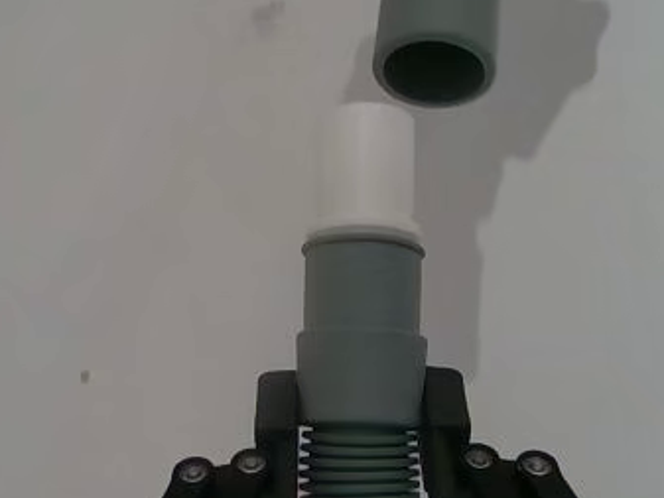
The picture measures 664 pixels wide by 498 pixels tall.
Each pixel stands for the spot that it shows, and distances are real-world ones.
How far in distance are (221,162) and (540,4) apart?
13.8cm

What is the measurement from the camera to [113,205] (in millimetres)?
341

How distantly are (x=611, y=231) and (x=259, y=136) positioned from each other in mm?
149

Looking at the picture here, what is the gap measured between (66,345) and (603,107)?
0.23 meters

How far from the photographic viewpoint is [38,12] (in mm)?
413

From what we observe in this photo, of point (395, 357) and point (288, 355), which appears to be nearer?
point (395, 357)

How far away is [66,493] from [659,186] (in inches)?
9.36

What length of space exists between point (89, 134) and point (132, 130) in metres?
0.03

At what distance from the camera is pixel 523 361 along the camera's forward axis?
238mm

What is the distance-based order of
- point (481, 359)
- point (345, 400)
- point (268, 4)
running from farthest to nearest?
point (268, 4), point (481, 359), point (345, 400)

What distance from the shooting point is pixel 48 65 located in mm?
392

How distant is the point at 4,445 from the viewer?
1.017ft

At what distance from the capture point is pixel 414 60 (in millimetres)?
184

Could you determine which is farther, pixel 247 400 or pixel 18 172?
pixel 18 172

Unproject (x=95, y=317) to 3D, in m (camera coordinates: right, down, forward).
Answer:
(-0.098, 0.029, 0.320)

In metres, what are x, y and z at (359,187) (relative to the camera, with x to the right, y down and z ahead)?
(0.006, -0.013, 0.167)

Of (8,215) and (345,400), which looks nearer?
(345,400)

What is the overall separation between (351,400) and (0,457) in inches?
8.41

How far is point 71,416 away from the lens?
0.30 m

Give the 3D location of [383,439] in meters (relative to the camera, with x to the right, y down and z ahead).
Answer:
(0.010, 0.038, 0.154)

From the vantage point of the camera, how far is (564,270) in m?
0.24

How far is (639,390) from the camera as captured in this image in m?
0.22

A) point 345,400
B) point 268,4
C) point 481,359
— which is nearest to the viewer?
point 345,400
